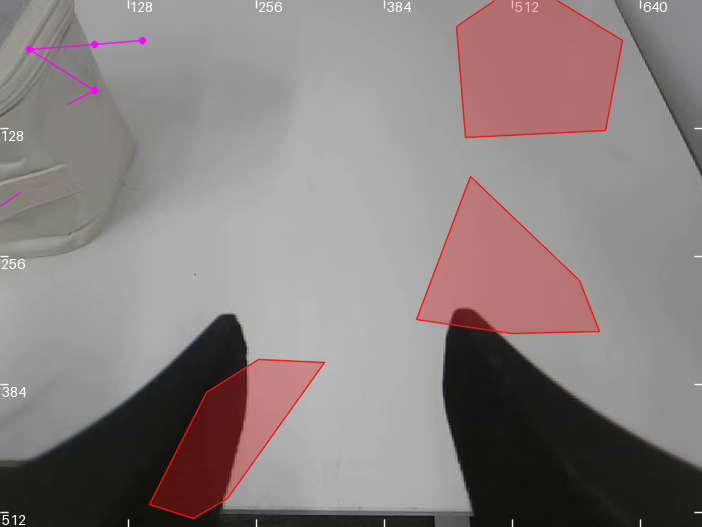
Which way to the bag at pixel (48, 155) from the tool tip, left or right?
left

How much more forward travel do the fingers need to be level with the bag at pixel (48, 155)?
about 0.255m

